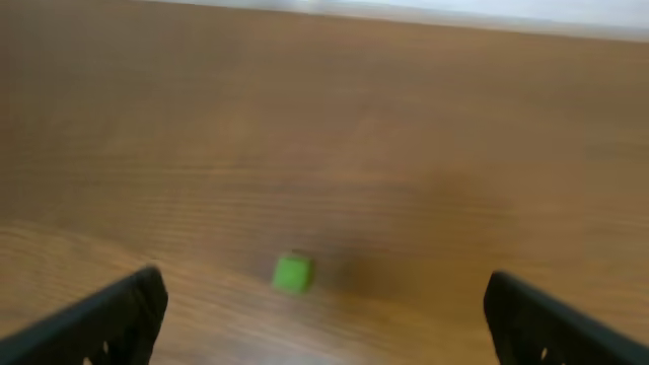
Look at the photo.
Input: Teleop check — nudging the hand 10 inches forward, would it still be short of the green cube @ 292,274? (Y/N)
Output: N.
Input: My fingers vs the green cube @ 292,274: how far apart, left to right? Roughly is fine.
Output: About 4 centimetres left, I think.
